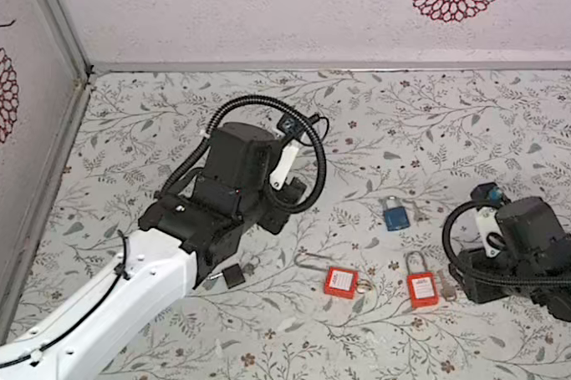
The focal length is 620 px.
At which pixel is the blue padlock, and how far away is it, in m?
(397, 220), 1.007 m
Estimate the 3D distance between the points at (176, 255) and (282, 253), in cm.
44.0
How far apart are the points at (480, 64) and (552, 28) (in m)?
0.155
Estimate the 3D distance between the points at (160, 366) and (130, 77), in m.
0.591
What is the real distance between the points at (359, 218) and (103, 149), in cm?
47.8
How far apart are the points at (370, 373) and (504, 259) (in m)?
0.256
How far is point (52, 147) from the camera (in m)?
1.172
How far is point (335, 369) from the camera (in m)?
0.869
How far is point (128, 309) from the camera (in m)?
0.505
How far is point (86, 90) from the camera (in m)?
1.233
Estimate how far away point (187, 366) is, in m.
0.869
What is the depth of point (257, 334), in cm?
90.0
